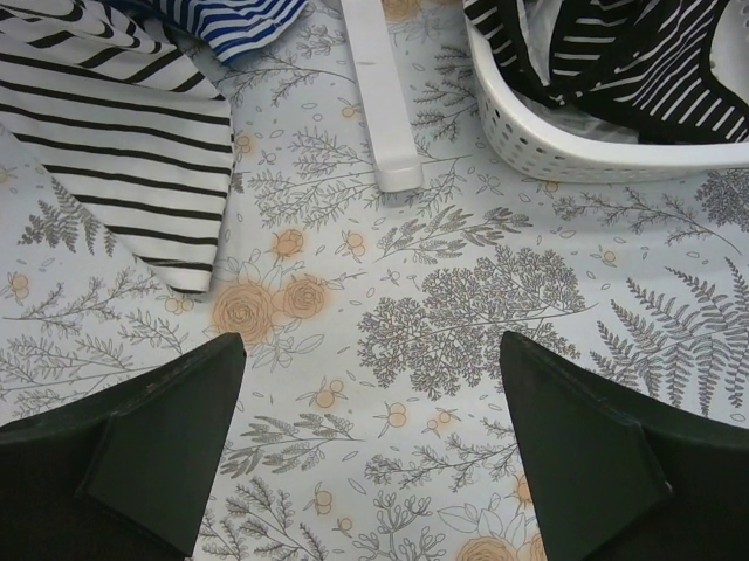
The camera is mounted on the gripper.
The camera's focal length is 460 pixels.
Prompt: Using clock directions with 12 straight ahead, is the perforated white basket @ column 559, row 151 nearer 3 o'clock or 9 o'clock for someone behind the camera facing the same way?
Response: 3 o'clock

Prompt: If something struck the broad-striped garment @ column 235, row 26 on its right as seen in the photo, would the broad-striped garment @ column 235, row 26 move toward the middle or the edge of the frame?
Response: the edge

